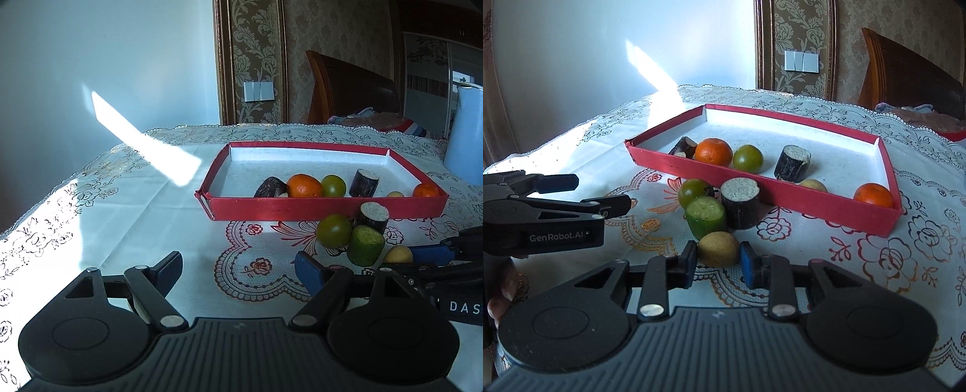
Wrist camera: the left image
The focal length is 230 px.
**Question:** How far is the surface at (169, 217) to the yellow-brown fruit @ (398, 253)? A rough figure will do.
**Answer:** About 0.24 metres

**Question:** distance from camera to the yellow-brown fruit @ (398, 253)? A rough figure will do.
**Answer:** About 0.15 metres

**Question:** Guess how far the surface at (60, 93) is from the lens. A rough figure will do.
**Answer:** About 0.53 metres

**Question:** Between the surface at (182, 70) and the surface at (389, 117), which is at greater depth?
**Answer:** The surface at (389, 117)

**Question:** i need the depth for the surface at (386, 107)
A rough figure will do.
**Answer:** About 1.76 metres

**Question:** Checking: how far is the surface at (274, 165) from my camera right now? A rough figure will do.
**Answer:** About 0.37 metres

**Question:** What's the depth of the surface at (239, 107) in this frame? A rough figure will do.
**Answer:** About 0.91 metres

